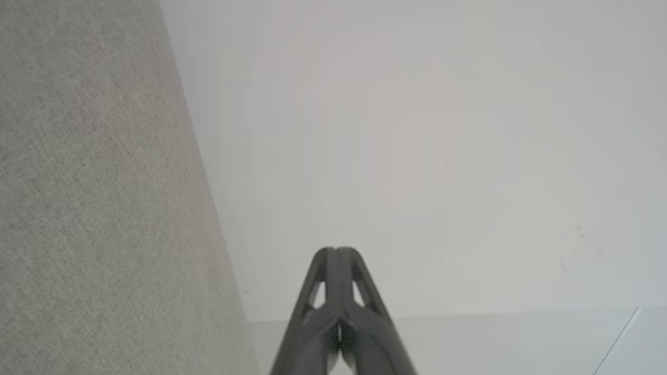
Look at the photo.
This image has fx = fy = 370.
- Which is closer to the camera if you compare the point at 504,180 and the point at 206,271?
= point at 206,271
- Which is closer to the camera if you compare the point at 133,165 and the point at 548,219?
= point at 133,165
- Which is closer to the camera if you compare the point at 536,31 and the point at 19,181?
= point at 19,181
